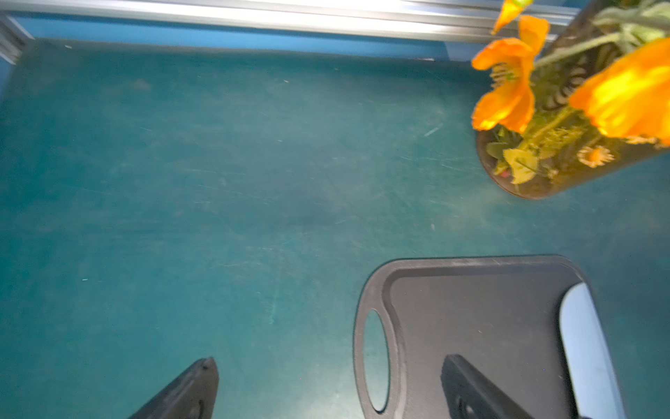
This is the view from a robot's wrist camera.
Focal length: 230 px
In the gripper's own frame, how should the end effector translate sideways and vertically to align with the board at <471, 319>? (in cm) Right by 16.5 cm, down by 13.7 cm.
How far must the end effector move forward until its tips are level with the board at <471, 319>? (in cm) About 13.5 cm.
